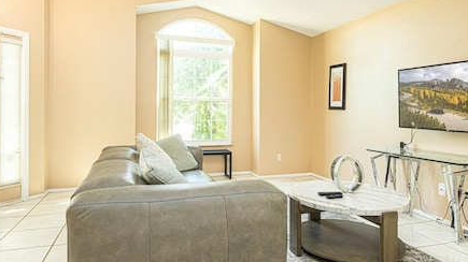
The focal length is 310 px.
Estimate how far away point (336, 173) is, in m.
2.54
